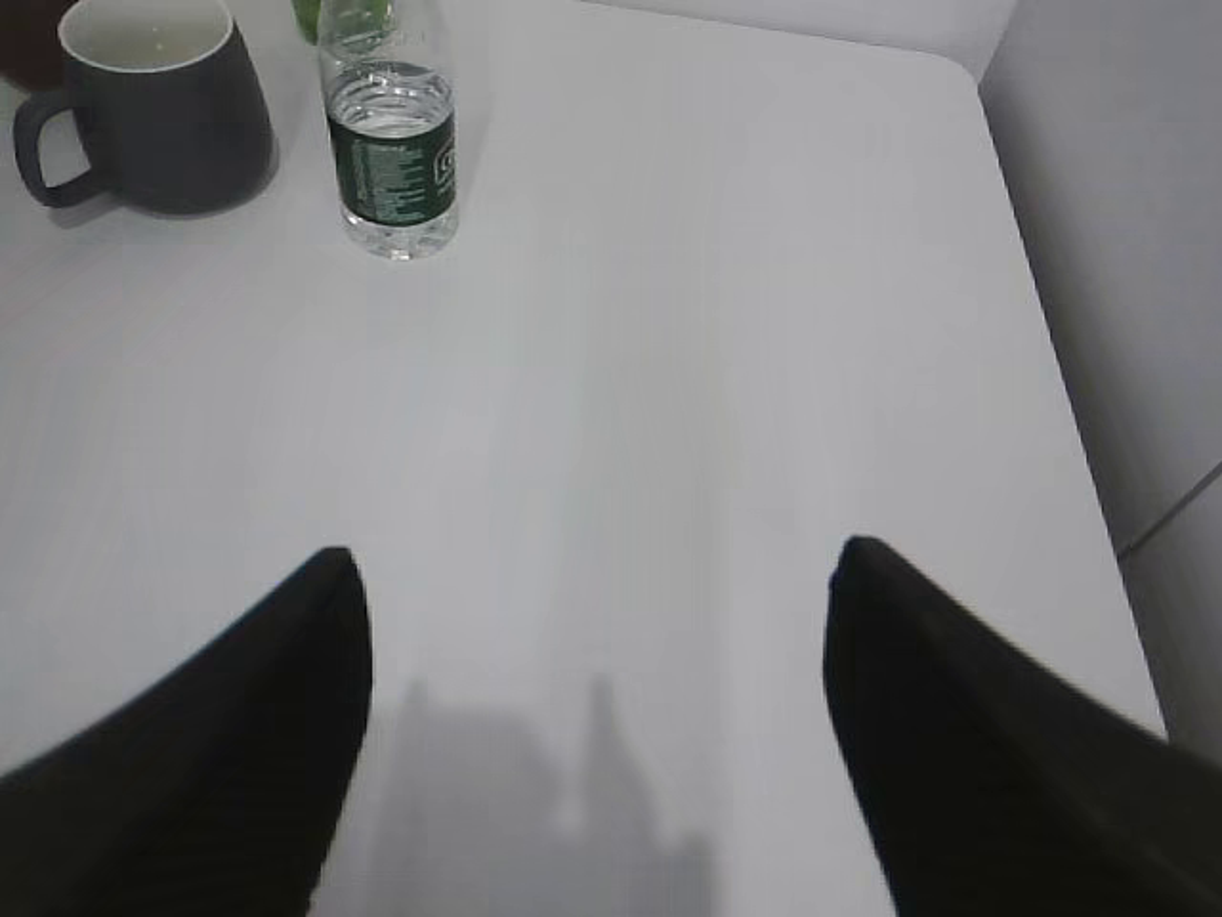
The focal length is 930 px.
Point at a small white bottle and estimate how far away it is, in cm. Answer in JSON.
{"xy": [384, 48], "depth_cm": 39.6}
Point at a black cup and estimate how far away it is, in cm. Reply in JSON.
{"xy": [163, 94], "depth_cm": 41.4}
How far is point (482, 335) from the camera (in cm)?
45.9
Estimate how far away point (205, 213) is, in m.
0.481
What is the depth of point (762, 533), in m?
0.402
